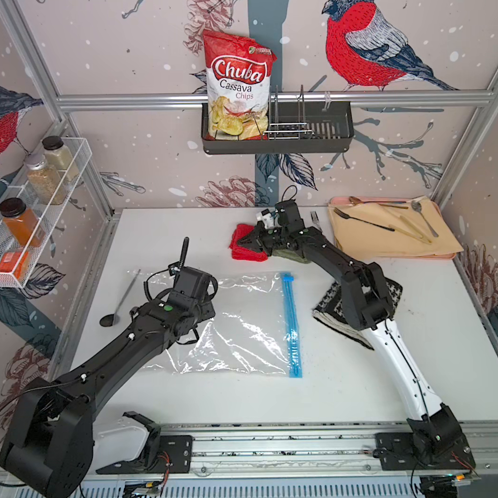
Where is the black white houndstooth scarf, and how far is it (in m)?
(330, 309), 0.929 m
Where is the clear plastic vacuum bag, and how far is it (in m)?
(252, 330), 0.877 m
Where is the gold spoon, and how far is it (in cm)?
(354, 200), 124.7 cm
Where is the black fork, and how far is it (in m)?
(342, 213), 1.222 m
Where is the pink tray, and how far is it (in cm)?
(348, 200), 125.3 cm
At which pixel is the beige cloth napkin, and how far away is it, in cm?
(413, 226), 117.0 cm
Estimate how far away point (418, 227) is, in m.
1.164
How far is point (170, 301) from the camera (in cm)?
66.7
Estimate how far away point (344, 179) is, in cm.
122.6
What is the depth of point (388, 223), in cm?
118.2
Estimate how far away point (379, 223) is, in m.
1.181
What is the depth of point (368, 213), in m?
1.214
